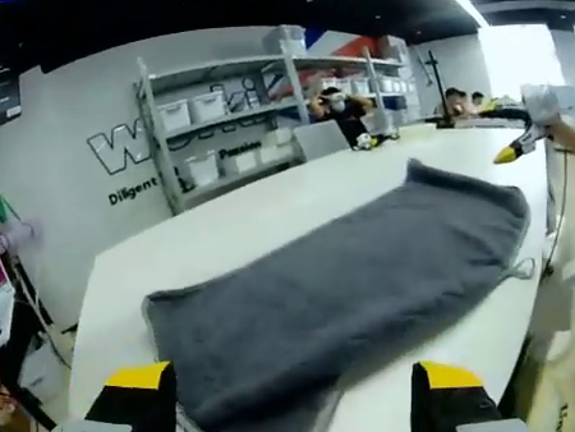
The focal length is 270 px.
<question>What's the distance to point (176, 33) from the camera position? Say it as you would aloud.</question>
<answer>Two hundred forty-three centimetres.</answer>
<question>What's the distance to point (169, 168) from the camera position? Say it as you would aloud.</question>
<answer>Two hundred one centimetres.</answer>
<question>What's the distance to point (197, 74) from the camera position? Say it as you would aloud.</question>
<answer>Two hundred thirty-one centimetres.</answer>
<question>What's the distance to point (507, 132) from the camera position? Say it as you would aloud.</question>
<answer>One hundred twenty-three centimetres.</answer>
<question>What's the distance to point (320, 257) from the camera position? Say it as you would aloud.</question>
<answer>Thirty-seven centimetres.</answer>
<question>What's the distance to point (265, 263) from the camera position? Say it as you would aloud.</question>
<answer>Forty-one centimetres.</answer>
